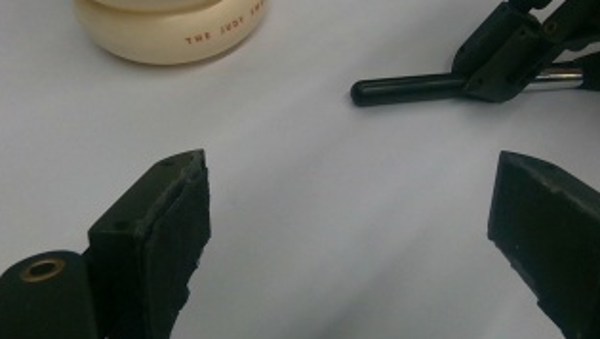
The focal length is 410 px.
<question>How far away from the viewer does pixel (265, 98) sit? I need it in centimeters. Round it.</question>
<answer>21 centimeters</answer>
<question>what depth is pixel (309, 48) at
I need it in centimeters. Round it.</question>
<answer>23 centimeters</answer>
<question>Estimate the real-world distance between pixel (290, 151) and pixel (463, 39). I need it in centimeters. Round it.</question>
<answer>13 centimeters</answer>
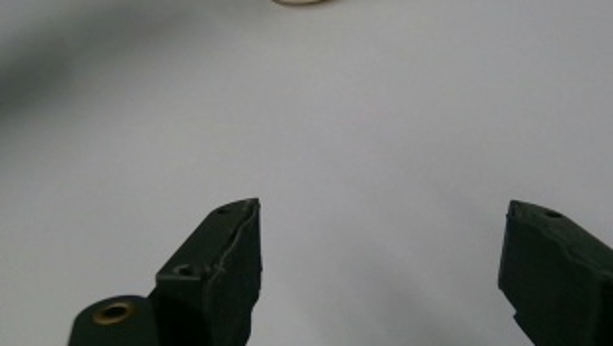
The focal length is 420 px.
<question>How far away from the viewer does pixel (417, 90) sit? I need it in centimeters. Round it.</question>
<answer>25 centimeters</answer>
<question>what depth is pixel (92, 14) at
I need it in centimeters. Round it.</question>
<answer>43 centimeters</answer>
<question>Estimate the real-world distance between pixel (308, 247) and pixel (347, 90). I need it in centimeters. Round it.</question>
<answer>11 centimeters</answer>
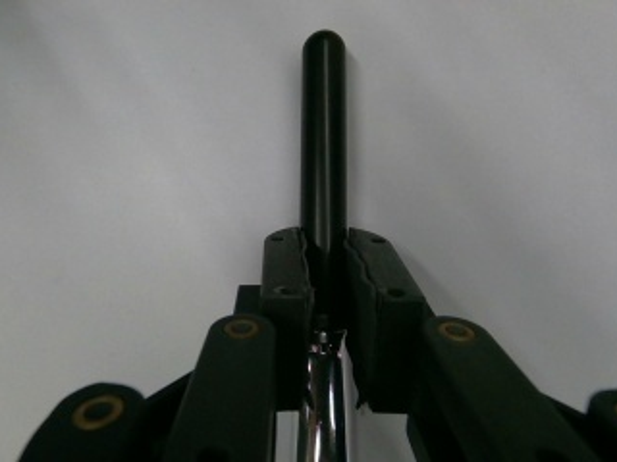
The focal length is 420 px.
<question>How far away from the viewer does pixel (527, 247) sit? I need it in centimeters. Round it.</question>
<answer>12 centimeters</answer>
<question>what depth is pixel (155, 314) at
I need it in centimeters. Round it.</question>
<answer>11 centimeters</answer>
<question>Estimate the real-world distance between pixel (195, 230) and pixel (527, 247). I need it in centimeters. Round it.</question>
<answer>9 centimeters</answer>
